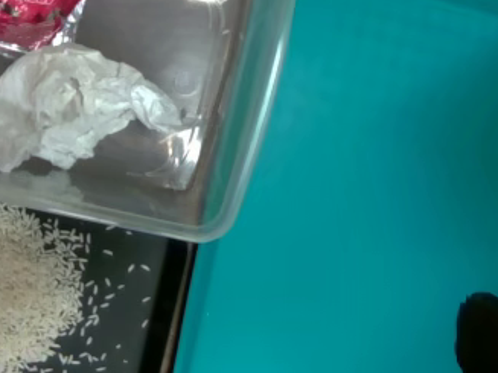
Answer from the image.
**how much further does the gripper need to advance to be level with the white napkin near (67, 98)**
23.1 cm

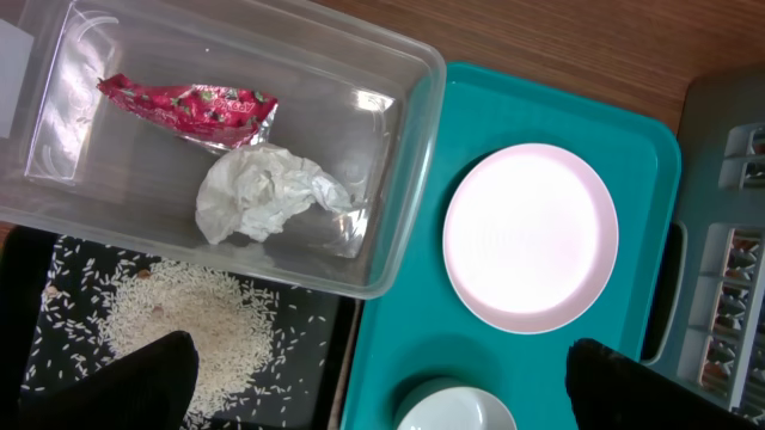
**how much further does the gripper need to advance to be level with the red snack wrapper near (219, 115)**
25.9 cm

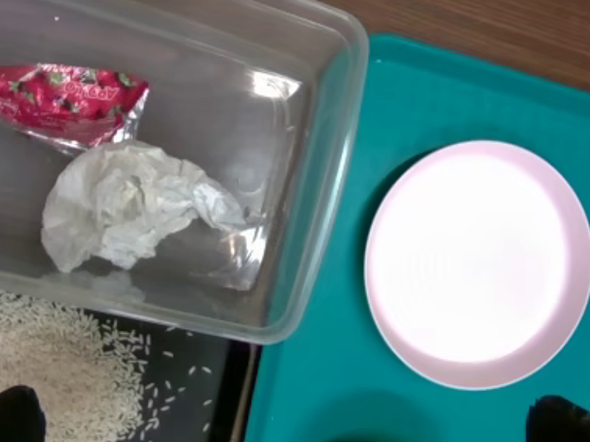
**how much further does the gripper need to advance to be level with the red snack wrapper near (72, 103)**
25.9 cm

